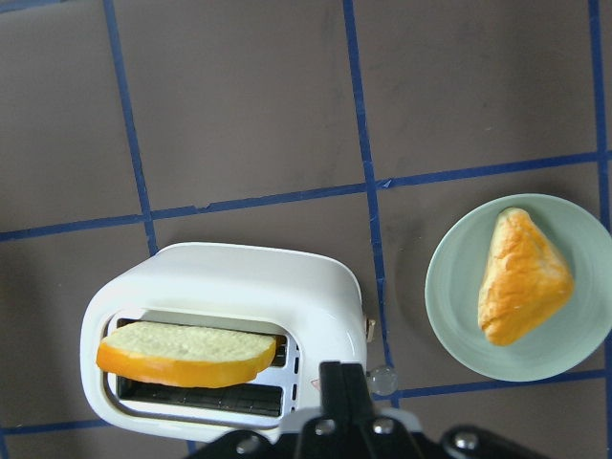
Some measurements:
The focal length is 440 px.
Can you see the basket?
no
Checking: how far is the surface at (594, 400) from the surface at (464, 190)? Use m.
0.283 metres
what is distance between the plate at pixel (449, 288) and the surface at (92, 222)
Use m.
0.400 metres
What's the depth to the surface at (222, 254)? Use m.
0.435 metres
